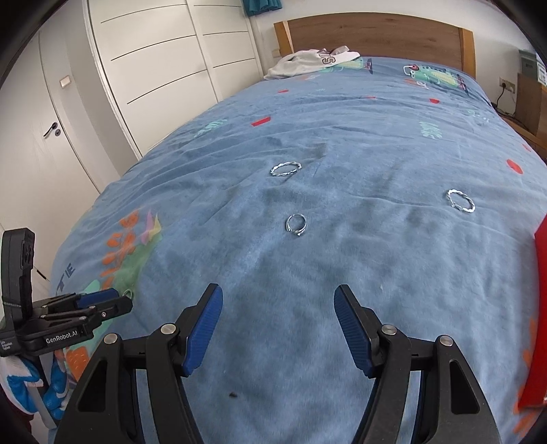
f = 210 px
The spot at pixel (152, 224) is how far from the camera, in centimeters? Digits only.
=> 25.8
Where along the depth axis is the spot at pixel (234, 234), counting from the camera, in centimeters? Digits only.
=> 20.7
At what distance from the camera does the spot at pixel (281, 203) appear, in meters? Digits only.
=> 0.219
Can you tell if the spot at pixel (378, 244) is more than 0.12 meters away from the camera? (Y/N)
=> Y
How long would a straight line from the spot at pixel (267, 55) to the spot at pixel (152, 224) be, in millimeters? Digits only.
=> 1972
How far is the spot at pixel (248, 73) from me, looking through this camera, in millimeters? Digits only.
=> 1411
